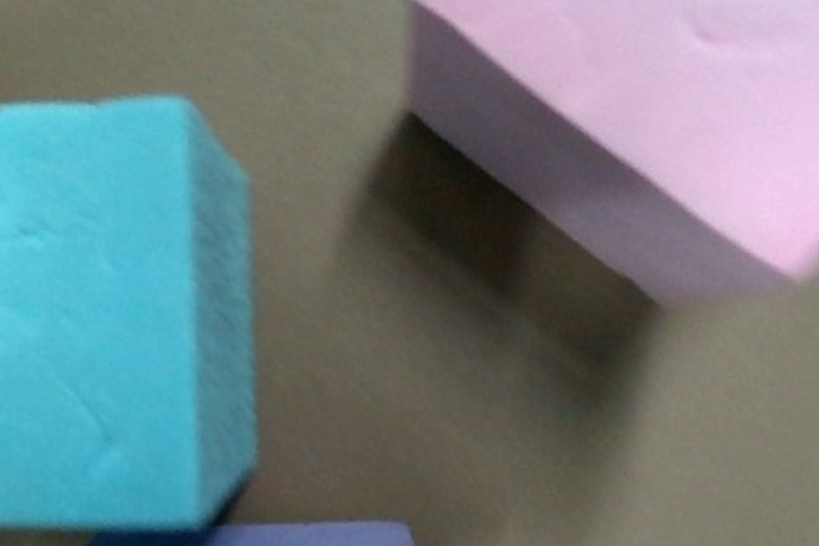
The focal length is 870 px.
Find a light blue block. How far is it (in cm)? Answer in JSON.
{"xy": [14, 283], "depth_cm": 12.0}
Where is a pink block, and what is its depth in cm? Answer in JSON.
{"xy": [701, 32], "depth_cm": 11.1}
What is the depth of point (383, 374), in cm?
17.5
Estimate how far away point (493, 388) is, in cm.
17.3
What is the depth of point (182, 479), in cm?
11.9
